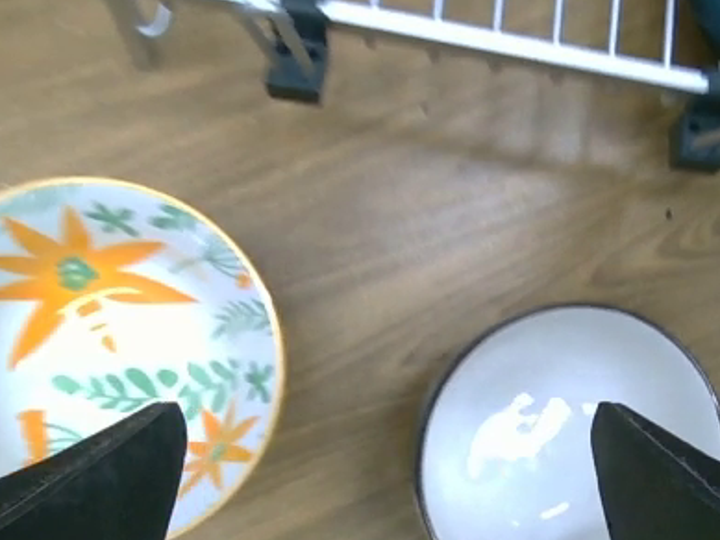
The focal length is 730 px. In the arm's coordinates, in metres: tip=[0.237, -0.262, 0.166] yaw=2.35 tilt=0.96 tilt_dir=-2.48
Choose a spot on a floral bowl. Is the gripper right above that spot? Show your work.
Floral bowl: pixel (69, 304)
Spot straight below the gripper: (339, 406)
Error right in the image ≈ -0.100 m
Error up in the image ≈ 0.038 m
Image right, in the arm's axes = (cos(yaw), sin(yaw)) = (cos(2.35), sin(2.35)) = (-0.703, 0.711)
Image up, in the arm's axes = (-sin(yaw), cos(yaw)) = (-0.711, -0.703)
Move = error right × image right + error up × image up = -0.100 × (-0.703, 0.711) + 0.038 × (-0.711, -0.703) = (0.043, -0.098) m
Target = tip + move = (0.237, -0.262) + (0.043, -0.098) = (0.280, -0.360) m
Length of the move = √(0.043² + (-0.098)²) = 0.107 m
Lined up (within 0.02 m)? 0.107 ≥ 0.02, so no
